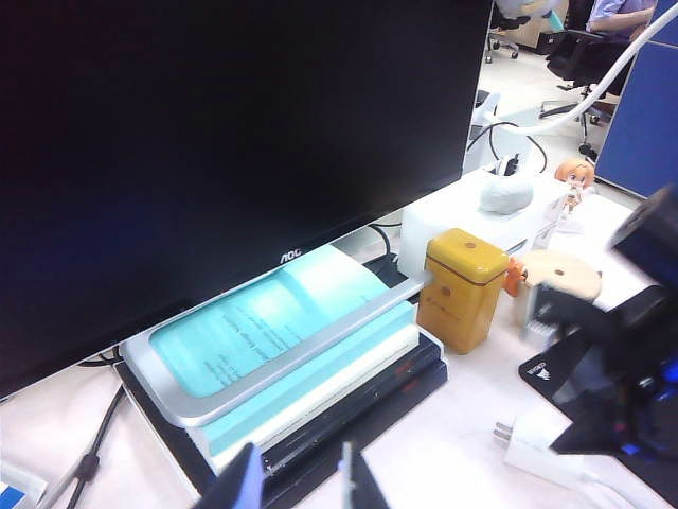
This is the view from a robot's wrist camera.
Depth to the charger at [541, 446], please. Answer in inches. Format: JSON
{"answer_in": 19.5}
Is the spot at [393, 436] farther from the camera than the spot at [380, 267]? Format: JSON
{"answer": false}
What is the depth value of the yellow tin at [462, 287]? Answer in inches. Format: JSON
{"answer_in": 21.3}
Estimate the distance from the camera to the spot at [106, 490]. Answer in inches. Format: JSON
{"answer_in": 17.6}
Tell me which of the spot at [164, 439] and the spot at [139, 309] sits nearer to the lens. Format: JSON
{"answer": "spot at [139, 309]"}
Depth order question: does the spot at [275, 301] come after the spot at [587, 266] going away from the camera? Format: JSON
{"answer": false}
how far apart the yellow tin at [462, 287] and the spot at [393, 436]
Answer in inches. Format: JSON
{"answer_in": 6.9}
